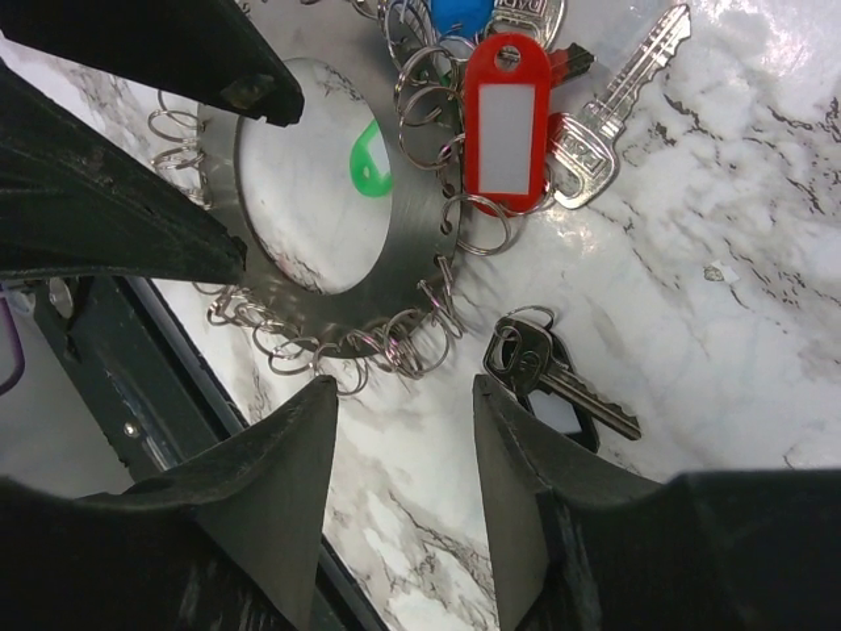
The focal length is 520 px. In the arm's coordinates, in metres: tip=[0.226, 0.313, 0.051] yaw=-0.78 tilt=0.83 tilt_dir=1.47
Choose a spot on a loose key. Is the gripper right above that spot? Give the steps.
Loose key: at (559, 379)
Where the gripper would land: (467, 351)
Error right in the image ≈ 0.035 m
Error up in the image ≈ -0.001 m
Image right, in the arm's axes = (cos(yaw), sin(yaw)) = (cos(-0.78), sin(-0.78)) = (0.711, -0.703)
Image up, in the arm's axes = (-sin(yaw), cos(yaw)) = (0.703, 0.711)
Move = error right × image right + error up × image up = 0.035 × (0.711, -0.703) + (-0.001) × (0.703, 0.711) = (0.024, -0.025) m
Goal = tip + move = (0.226, 0.313) + (0.024, -0.025) = (0.250, 0.288) m
Length of the move = √(0.024² + (-0.025)²) = 0.035 m
Lined up (within 0.02 m)? 0.035 ≥ 0.02, so no
